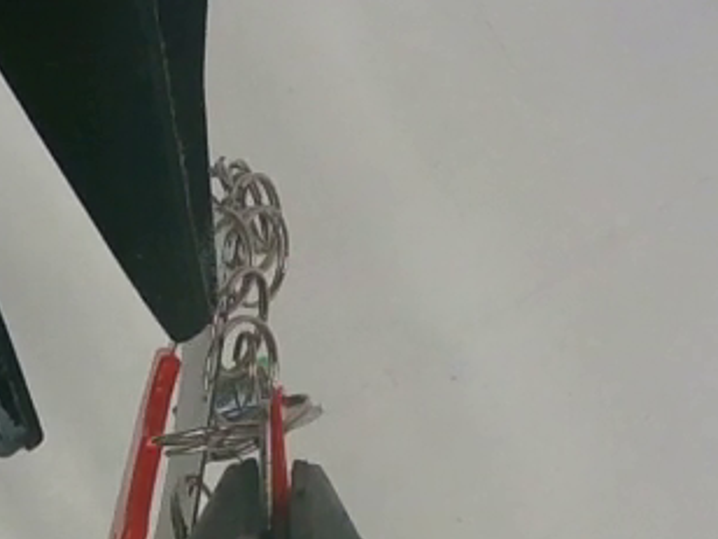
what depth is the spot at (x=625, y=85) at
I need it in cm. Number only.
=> 60.9
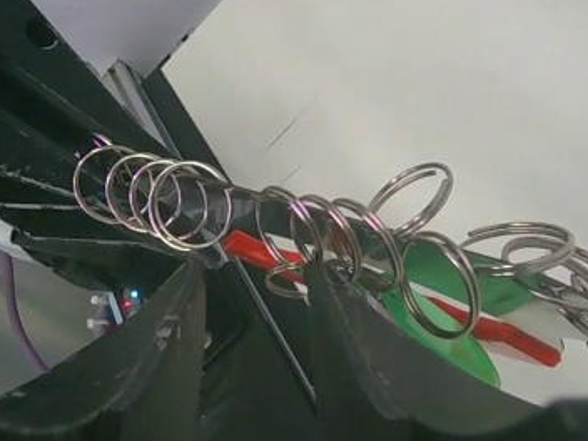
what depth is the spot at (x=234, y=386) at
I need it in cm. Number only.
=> 48.0
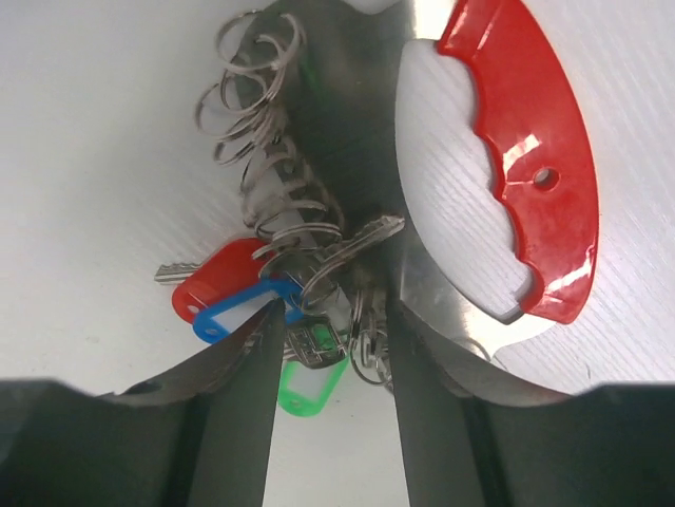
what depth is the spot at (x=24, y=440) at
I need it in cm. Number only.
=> 3.2
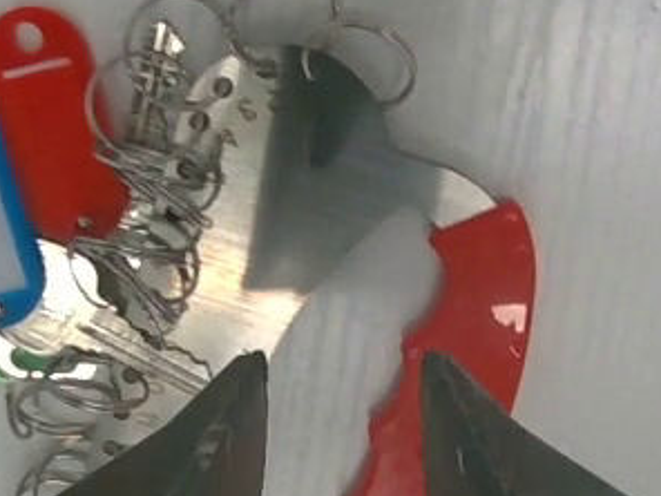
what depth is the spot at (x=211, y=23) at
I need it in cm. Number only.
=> 17.4
